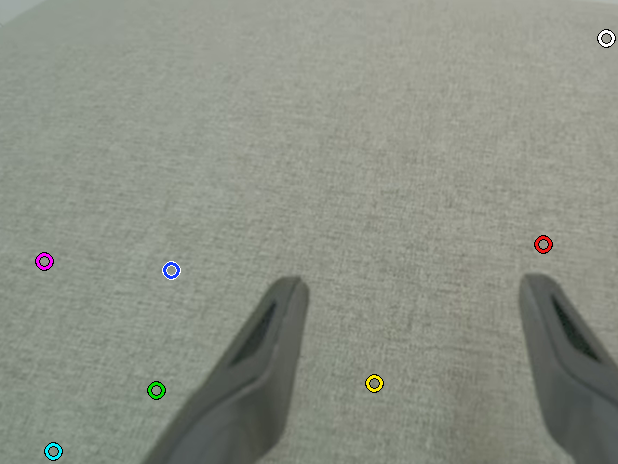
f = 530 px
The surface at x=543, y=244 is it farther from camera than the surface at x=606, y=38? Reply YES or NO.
NO

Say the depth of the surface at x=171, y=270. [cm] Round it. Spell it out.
nineteen centimetres

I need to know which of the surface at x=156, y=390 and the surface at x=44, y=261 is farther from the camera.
the surface at x=44, y=261

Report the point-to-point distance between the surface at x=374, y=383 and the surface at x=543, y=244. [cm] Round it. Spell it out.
eight centimetres

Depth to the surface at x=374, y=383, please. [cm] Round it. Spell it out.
fifteen centimetres

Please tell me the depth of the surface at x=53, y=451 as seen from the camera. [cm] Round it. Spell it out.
sixteen centimetres

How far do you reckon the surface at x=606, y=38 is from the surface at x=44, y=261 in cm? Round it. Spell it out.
thirty-one centimetres

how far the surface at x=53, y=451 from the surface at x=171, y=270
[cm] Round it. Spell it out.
six centimetres

